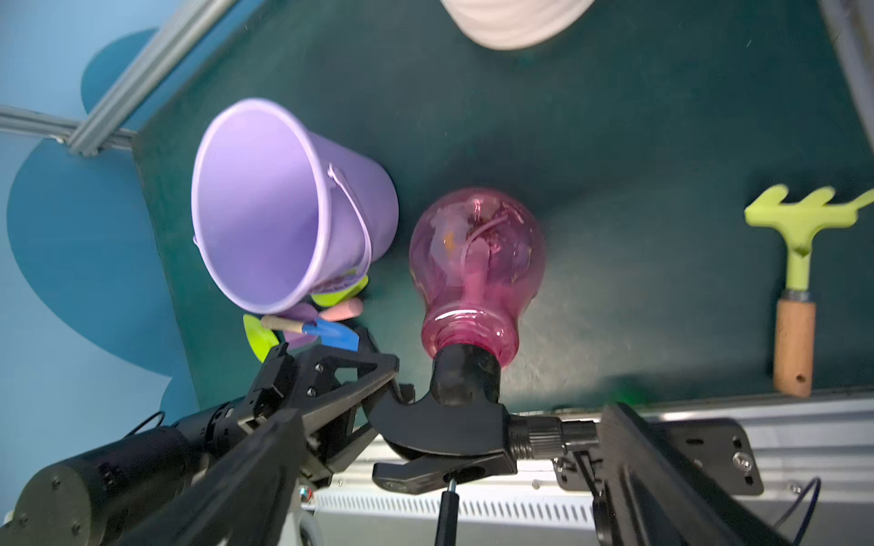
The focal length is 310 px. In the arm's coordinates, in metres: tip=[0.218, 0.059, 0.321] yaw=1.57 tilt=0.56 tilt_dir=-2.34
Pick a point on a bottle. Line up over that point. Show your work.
Bottle: pixel (480, 310)
Spot straight below the gripper: (543, 280)
Error right in the picture ~ -0.027 m
Error up in the picture ~ 0.003 m
Picture right, in the arm's axes = (cos(yaw), sin(yaw)) = (cos(1.57), sin(1.57)) = (0.001, 1.000)
Picture up, in the arm's axes = (-sin(yaw), cos(yaw)) = (-1.000, 0.001)
Move = error right * picture right + error up * picture up = -0.027 * (0.001, 1.000) + 0.003 * (-1.000, 0.001) = (-0.003, -0.027) m
New position = tip + move = (0.218, 0.059) + (-0.003, -0.027) = (0.215, 0.032) m
Distance to move = sqrt((-0.003)**2 + (-0.027)**2) = 0.027 m
Lined up to begin with (within 0.02 m)? 0.027 >= 0.02, so no
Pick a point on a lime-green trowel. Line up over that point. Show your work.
Lime-green trowel: pixel (796, 353)
Spot straight below the gripper: (543, 280)
Error right in the picture ~ 0.220 m
Error up in the picture ~ -0.045 m
Picture right, in the arm's axes = (cos(yaw), sin(yaw)) = (cos(1.57), sin(1.57)) = (0.001, 1.000)
Picture up, in the arm's axes = (-sin(yaw), cos(yaw)) = (-1.000, 0.001)
Move = error right * picture right + error up * picture up = 0.220 * (0.001, 1.000) + (-0.045) * (-1.000, 0.001) = (0.045, 0.220) m
New position = tip + move = (0.218, 0.059) + (0.045, 0.220) = (0.263, 0.279) m
Distance to move = sqrt(0.045**2 + 0.220**2) = 0.225 m
Lined up to begin with (within 0.02 m)? 0.225 >= 0.02, so no
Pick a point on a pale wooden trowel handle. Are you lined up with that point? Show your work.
Pale wooden trowel handle: pixel (796, 313)
Spot straight below the gripper: (543, 280)
Error right in the picture ~ 0.218 m
Error up in the picture ~ -0.011 m
Picture right, in the arm's axes = (cos(yaw), sin(yaw)) = (cos(1.57), sin(1.57)) = (0.001, 1.000)
Picture up, in the arm's axes = (-sin(yaw), cos(yaw)) = (-1.000, 0.001)
Move = error right * picture right + error up * picture up = 0.218 * (0.001, 1.000) + (-0.011) * (-1.000, 0.001) = (0.011, 0.218) m
New position = tip + move = (0.218, 0.059) + (0.011, 0.218) = (0.229, 0.277) m
Distance to move = sqrt(0.011**2 + 0.218**2) = 0.218 m
Lined up (within 0.02 m)? 0.218 >= 0.02, so no
